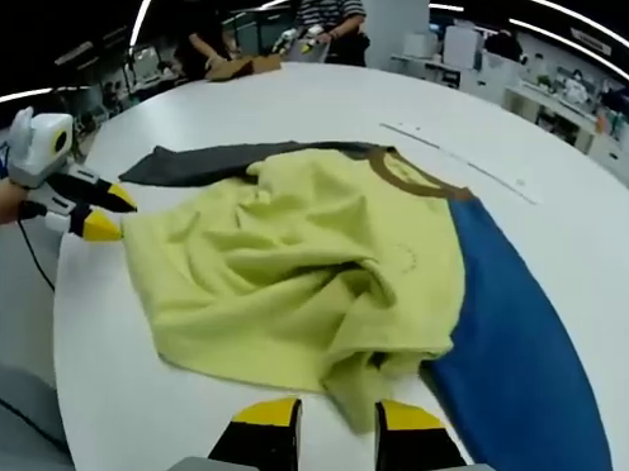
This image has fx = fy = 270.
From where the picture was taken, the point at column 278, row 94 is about 68.2 cm away.
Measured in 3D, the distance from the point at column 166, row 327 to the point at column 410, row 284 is 18.4 cm.
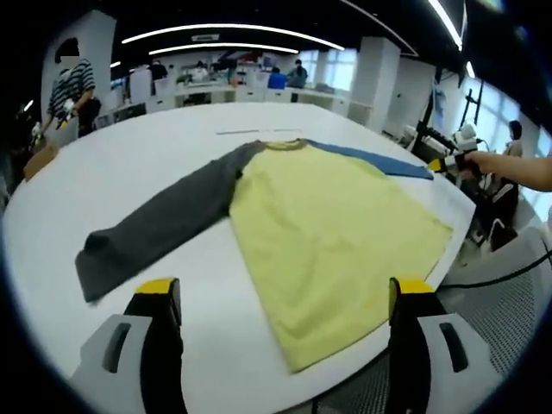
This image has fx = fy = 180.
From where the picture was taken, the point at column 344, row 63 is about 377.1 cm away.
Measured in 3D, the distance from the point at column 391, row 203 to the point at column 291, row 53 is 683.6 cm.
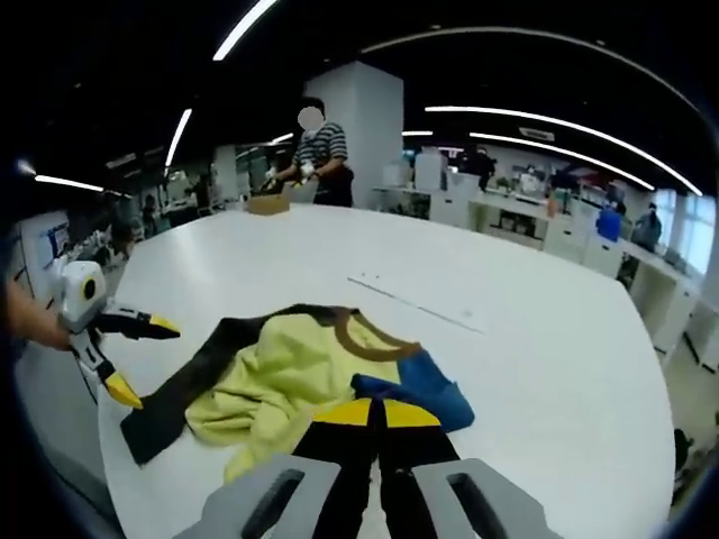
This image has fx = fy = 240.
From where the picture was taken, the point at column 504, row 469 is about 15.5 cm away.
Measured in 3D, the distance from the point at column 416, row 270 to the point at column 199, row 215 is 463.3 cm.
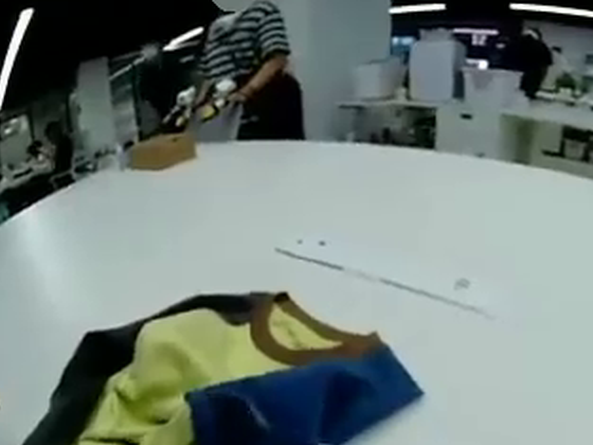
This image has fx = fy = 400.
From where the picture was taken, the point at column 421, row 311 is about 36.4 cm away.
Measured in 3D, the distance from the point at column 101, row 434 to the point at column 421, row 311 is 30.7 cm.
